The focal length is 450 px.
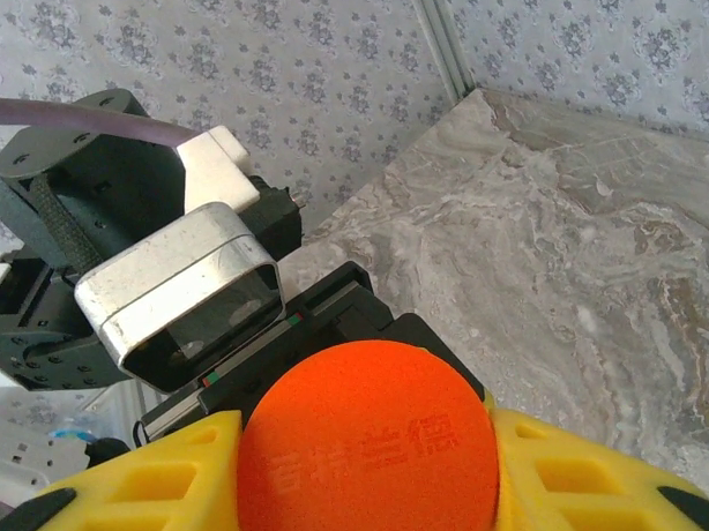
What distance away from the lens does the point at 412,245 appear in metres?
0.632

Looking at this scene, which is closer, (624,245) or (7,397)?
(624,245)

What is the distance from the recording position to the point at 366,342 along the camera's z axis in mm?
88

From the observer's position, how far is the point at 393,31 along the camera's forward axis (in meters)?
0.745

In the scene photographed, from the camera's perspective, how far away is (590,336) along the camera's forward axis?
0.436 m

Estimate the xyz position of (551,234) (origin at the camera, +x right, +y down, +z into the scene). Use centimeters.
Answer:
(23.4, -3.6, 53.1)

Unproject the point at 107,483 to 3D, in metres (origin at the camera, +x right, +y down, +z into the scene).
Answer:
(-0.036, 0.032, 0.065)

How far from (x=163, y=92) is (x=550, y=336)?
1.924 ft

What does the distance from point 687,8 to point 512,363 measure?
39.6 centimetres

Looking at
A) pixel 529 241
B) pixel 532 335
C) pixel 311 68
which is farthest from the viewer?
pixel 311 68

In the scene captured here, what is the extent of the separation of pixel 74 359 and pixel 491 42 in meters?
0.743

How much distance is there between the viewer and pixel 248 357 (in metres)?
0.158

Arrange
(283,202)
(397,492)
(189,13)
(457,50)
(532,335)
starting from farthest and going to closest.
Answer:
(457,50)
(189,13)
(532,335)
(283,202)
(397,492)

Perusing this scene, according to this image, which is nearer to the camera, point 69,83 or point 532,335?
point 532,335

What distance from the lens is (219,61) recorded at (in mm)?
643

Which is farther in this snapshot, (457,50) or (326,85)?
(457,50)

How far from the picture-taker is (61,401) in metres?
0.762

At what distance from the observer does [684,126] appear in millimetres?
534

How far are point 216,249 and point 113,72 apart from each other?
613 millimetres

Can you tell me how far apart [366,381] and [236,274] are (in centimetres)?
4.1

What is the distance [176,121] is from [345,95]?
0.908 ft

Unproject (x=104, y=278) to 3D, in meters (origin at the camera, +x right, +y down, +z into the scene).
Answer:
(-0.056, 0.003, 0.101)

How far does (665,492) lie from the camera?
2.36 inches
